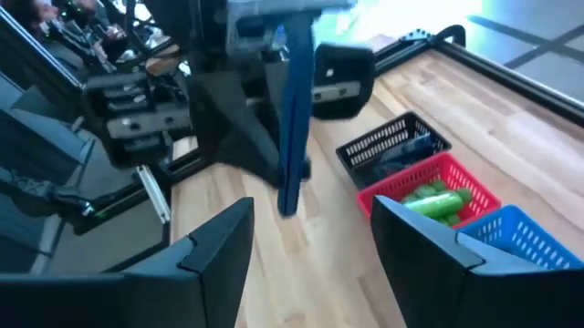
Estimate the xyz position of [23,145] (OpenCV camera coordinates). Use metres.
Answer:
(-2.421, -0.173, 2.642)

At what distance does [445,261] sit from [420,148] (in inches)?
17.48

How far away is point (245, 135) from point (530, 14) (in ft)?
8.855

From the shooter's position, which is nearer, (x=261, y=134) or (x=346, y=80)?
(x=261, y=134)

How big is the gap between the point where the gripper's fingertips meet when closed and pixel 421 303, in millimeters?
44

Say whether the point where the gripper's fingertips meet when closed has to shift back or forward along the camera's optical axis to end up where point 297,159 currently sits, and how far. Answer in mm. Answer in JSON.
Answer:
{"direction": "forward", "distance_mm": 24}

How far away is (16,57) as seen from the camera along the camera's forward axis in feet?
1.568

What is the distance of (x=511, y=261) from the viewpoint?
61 mm

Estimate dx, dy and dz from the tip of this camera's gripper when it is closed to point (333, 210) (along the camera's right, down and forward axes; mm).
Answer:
(62, 61, 409)

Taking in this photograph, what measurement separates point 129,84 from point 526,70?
2.174 meters

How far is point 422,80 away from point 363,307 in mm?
492

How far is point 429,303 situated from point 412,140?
447 mm

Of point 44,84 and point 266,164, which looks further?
point 44,84

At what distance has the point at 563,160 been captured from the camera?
420mm

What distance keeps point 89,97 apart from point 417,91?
616mm

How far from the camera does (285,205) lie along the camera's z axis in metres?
0.152

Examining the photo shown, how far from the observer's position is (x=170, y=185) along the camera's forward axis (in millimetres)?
754

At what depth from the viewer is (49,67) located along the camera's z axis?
0.502m

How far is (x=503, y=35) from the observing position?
6.490ft

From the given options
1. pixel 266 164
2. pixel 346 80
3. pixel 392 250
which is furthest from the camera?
pixel 346 80

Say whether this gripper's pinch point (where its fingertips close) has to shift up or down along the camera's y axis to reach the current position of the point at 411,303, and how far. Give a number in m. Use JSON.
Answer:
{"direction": "down", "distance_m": 0.019}

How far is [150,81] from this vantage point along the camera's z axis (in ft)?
0.591

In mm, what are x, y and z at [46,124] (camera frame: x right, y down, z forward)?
(-2459, -403, 2943)

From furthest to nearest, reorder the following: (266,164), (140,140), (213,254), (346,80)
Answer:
1. (346,80)
2. (140,140)
3. (266,164)
4. (213,254)

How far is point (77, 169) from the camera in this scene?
10.112ft

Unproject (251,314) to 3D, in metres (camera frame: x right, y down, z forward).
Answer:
(-0.062, 0.230, 0.451)

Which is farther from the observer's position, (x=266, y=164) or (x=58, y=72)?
(x=58, y=72)
